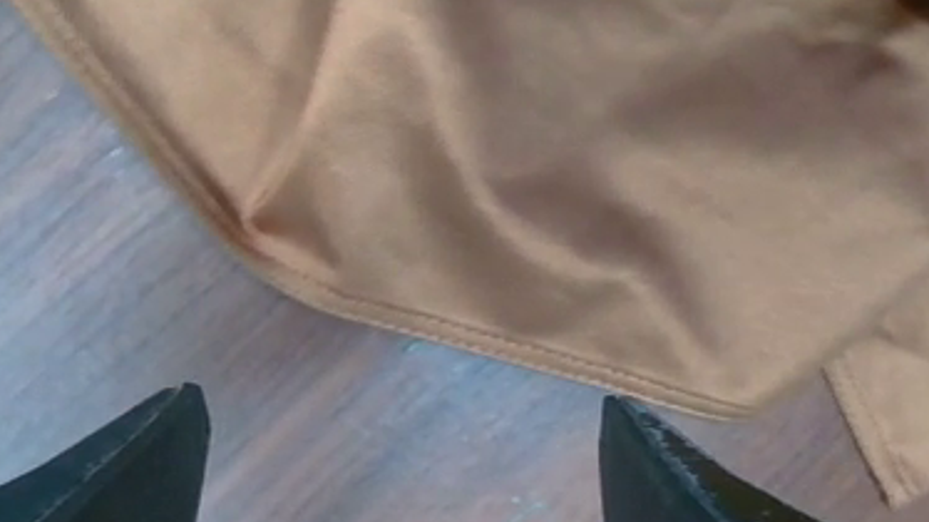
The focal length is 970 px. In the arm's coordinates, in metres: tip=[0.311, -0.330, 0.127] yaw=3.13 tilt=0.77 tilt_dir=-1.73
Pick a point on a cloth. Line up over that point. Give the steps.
Cloth: pixel (711, 115)
Spot straight below the gripper: (356, 313)
Error right in the picture ≈ 0.098 m
Error up in the picture ≈ 0.054 m
Picture right, in the arm's axes = (cos(yaw), sin(yaw)) = (cos(3.13), sin(3.13)) = (-1.000, 0.012)
Picture up, in the arm's axes = (-sin(yaw), cos(yaw)) = (-0.012, -1.000)
Move = error right * picture right + error up * picture up = 0.098 * (-1.000, 0.012) + 0.054 * (-0.012, -1.000) = (-0.099, -0.053) m
New position = tip + move = (0.311, -0.330) + (-0.099, -0.053) = (0.212, -0.383) m
Length of the move = sqrt((-0.099)^2 + (-0.053)^2) = 0.112 m
Lined up before the move (within 0.02 m)? 0.112 >= 0.02, so no
